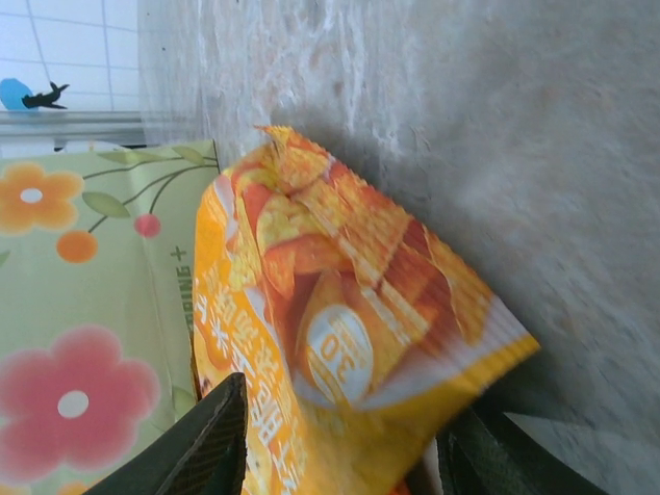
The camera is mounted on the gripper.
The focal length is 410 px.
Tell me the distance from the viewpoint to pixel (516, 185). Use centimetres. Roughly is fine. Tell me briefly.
The distance between the lens and pixel (516, 185) is 7 cm.
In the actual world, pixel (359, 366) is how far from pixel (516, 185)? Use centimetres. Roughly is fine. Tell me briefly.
The direct distance between pixel (359, 366) and pixel (516, 185) works out to 4 cm.
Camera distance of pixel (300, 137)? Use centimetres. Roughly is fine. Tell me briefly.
Seen from the camera, pixel (300, 137) lies at a depth of 12 cm.
